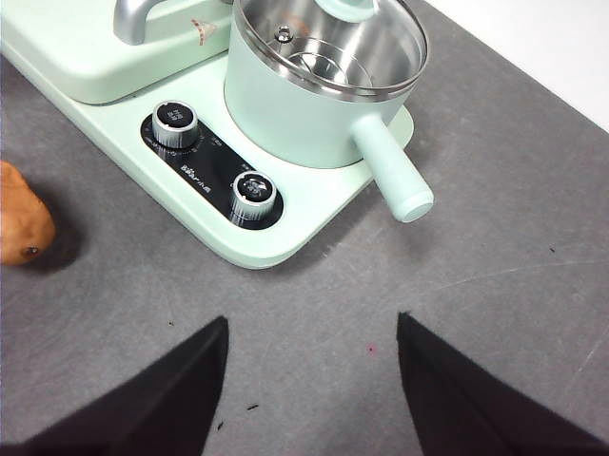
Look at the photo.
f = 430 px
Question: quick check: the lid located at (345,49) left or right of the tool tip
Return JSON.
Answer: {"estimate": "right"}

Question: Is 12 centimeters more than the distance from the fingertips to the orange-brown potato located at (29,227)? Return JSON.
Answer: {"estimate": false}

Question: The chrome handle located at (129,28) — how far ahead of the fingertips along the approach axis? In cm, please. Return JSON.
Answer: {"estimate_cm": 25.3}

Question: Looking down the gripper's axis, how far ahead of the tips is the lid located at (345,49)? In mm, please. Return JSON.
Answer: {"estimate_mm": 299}

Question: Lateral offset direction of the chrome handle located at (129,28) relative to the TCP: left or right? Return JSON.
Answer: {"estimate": "left"}

